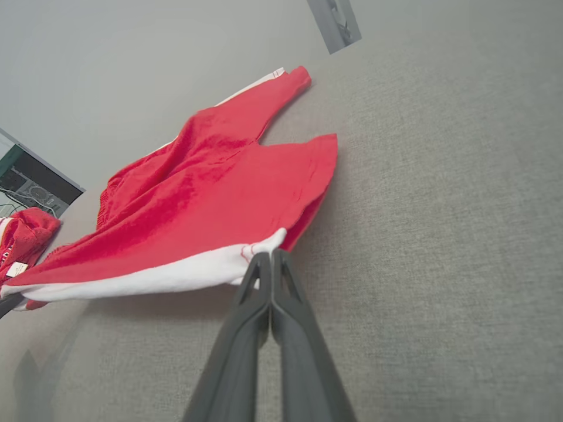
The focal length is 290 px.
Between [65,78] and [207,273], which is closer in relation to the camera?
[207,273]

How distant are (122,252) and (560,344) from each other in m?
0.294

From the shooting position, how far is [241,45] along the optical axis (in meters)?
0.663

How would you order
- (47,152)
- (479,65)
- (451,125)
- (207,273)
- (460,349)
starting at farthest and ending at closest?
(47,152) → (479,65) → (451,125) → (207,273) → (460,349)

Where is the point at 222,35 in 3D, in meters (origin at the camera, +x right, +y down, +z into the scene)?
(-0.129, -0.381, 0.651)

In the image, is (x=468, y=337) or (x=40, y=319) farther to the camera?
(x=40, y=319)

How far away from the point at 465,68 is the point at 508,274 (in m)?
0.168

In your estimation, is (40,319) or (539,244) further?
(40,319)

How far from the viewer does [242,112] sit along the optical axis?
0.336 meters

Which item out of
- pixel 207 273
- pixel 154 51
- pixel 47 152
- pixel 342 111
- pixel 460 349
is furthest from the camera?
pixel 47 152

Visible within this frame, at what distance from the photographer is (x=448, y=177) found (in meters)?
0.170

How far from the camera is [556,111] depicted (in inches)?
6.46

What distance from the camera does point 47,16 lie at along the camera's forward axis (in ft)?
2.108

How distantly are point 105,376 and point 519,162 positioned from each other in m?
0.318

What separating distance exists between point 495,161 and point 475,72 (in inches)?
3.67

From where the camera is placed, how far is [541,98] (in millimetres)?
175

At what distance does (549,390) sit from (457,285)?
4.9cm

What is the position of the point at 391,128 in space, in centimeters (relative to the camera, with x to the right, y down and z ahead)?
(8.0, -5.9, 21.9)

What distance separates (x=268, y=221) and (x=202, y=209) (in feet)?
0.271

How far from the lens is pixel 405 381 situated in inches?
4.80

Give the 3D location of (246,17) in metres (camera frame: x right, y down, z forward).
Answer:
(-0.074, -0.399, 0.623)

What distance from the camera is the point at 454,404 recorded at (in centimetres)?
11.0

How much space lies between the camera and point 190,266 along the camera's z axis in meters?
0.170
